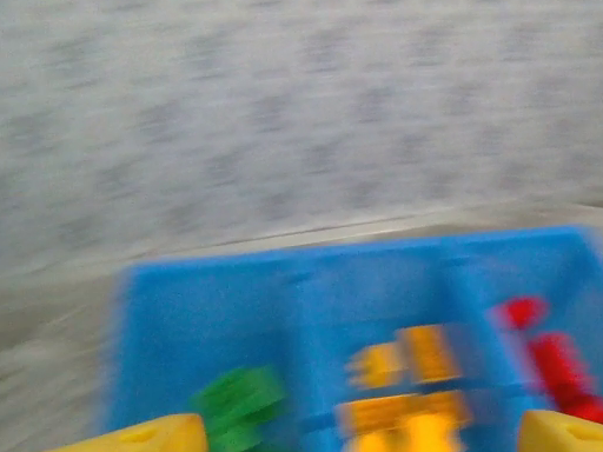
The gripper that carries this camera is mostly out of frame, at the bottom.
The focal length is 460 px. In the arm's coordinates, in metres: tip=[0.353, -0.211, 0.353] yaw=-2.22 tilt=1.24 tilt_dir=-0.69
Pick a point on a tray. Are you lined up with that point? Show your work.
Tray: at (206, 288)
Where the gripper would land if it went straight down: below the image
Offset right in the image ≈ -0.120 m
Offset up in the image ≈ 0.249 m
Image right, in the arm's axes = (cos(yaw), sin(yaw)) = (cos(-2.22), sin(-2.22)) = (-0.605, -0.797)
Image up, in the arm's axes = (-sin(yaw), cos(yaw)) = (0.797, -0.605)
Move = offset right × image right + offset up × image up = -0.120 × (-0.605, -0.797) + 0.249 × (0.797, -0.605) = (0.271, -0.055) m
Target = tip + move = (0.353, -0.211) + (0.271, -0.055) = (0.624, -0.266) m
Length of the move = √(0.271² + (-0.055)²) = 0.277 m
Lined up (within 0.02 m)? 0.277 ≥ 0.02, so no
